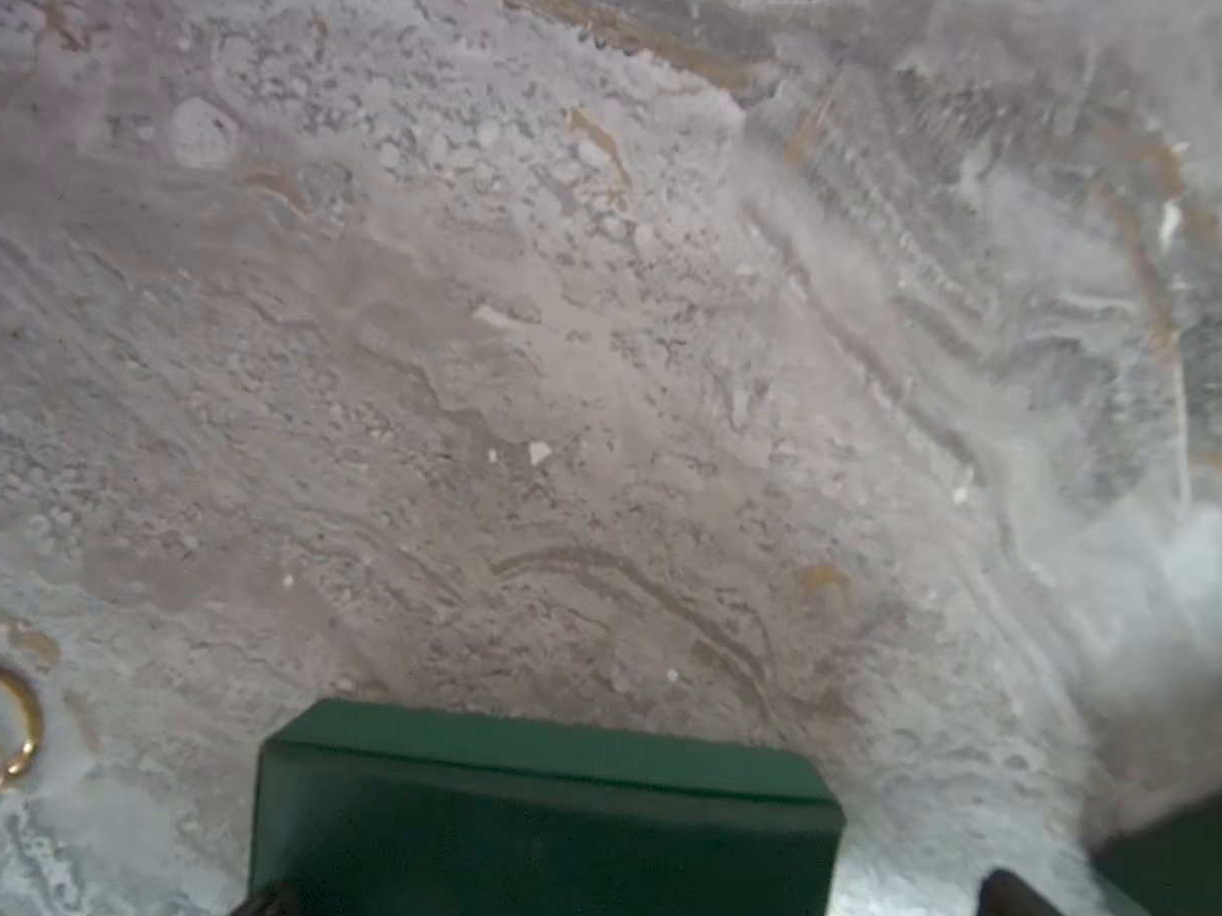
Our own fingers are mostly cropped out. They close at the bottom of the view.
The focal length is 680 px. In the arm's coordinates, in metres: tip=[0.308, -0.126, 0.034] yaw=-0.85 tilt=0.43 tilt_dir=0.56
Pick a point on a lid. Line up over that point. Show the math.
Lid: pixel (544, 880)
Spot straight below the gripper: (637, 908)
Error right in the image ≈ -0.013 m
Error up in the image ≈ 0.005 m
Image right, in the arm's axes = (cos(yaw), sin(yaw)) = (cos(-0.85), sin(-0.85)) = (0.660, -0.751)
Image up, in the arm's axes = (-sin(yaw), cos(yaw)) = (0.751, 0.660)
Move = error right · image right + error up · image up = -0.013 · (0.660, -0.751) + 0.005 · (0.751, 0.660) = (-0.005, 0.013) m
New position = tip + move = (0.308, -0.126) + (-0.005, 0.013) = (0.303, -0.113) m
Length of the move = √((-0.005)² + 0.013²) = 0.014 m
Lined up before moving (within 0.02 m)? 0.014 < 0.02, so yes
